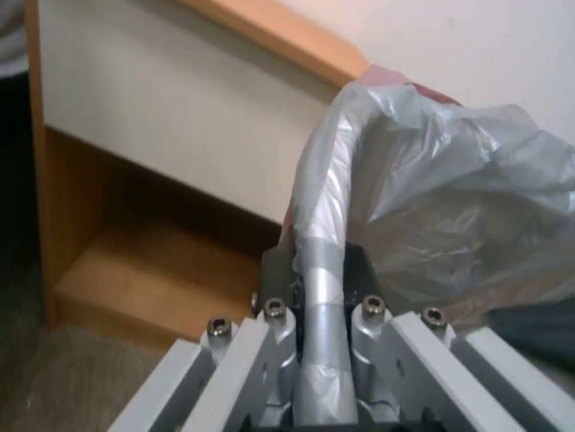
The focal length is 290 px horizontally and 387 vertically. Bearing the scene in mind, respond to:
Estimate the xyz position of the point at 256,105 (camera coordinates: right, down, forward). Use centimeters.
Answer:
(-3.6, -9.9, 33.5)

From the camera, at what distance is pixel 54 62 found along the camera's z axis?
0.319 meters

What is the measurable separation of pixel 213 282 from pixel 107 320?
0.187 meters

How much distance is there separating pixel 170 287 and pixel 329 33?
47.1 cm

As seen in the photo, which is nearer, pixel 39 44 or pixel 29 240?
pixel 39 44

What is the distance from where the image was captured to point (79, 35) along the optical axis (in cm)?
30.9

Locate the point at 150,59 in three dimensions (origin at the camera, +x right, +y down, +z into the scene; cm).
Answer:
(-15.1, -13.2, 31.7)

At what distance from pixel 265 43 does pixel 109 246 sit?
1.427ft

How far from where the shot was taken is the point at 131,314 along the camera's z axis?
1.575 ft

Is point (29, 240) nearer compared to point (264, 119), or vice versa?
point (264, 119)

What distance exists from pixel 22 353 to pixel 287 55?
0.512 meters

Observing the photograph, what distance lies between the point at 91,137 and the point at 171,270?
26.3 centimetres

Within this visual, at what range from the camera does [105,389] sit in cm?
45.8

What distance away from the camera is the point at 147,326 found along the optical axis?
1.607ft

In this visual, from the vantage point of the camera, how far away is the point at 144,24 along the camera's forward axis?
303mm

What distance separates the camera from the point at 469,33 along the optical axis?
603 millimetres

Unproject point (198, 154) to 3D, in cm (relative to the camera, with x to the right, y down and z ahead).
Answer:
(-11.0, -6.1, 36.0)

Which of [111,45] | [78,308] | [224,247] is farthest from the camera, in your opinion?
[224,247]

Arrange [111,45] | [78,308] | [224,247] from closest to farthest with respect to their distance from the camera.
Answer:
[111,45], [78,308], [224,247]

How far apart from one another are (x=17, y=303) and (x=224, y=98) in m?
0.454

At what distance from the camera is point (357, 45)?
2.019ft

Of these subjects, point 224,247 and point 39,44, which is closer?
point 39,44

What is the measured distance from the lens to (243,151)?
358 millimetres
